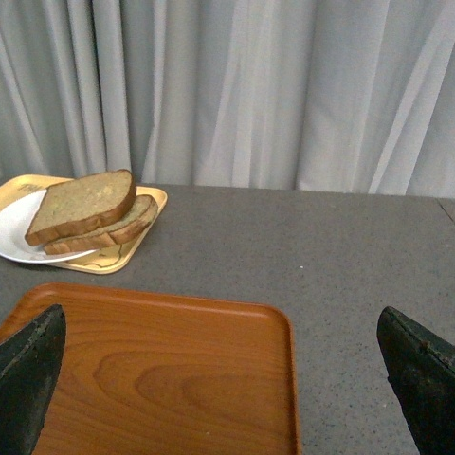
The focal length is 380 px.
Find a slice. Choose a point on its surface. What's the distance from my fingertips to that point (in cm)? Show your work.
Where the fingertips would meet: at (220, 316), depth ≈ 10.0 cm
Slice: at (80, 206), depth ≈ 48.8 cm
Ahead = object depth − fingertip depth = 48.8 − 10.0 = 38.8 cm
Right of the fingertips ≈ -15.1 cm
Down from the fingertips ≈ -5.6 cm
Total distance = √(ahead² + right² + down²) = √(38.8² + (-15.1)² + (-5.6)²) = 42.0 cm
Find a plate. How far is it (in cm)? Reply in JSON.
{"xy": [6, 231], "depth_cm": 54.9}
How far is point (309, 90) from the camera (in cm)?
57.5
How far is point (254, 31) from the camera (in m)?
0.53
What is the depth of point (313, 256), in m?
0.52
